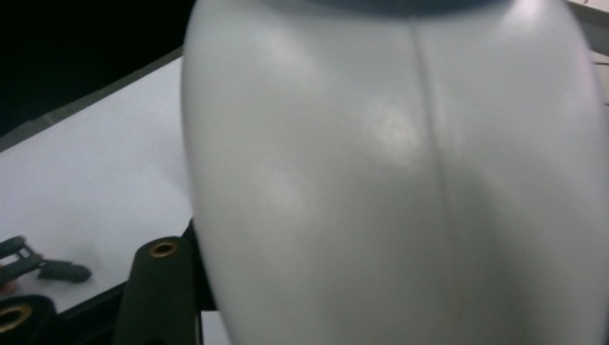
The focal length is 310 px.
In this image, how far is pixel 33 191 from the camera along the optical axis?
0.380m

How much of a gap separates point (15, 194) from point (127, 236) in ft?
0.538

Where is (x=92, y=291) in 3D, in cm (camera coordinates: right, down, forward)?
(-21.3, 12.0, 31.3)

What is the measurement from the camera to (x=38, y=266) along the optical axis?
0.953 feet

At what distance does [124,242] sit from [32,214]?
0.405ft

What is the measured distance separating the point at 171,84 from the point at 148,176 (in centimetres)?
18.1

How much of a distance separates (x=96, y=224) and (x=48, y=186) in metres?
0.096

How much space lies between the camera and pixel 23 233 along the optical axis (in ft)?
1.144

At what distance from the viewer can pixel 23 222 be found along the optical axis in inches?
14.03

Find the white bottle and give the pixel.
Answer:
(401,178)

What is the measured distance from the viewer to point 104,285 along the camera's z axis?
0.316 meters

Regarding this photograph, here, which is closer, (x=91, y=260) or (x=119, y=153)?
(x=91, y=260)

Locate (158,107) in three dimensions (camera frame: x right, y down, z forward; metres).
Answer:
(-0.219, -0.098, 0.469)

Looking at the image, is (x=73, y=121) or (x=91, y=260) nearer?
(x=91, y=260)

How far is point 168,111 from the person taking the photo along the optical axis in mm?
464

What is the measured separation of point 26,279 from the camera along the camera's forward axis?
31.8 centimetres

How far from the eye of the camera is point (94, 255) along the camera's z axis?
33.4 cm

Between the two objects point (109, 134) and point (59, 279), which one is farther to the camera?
point (109, 134)
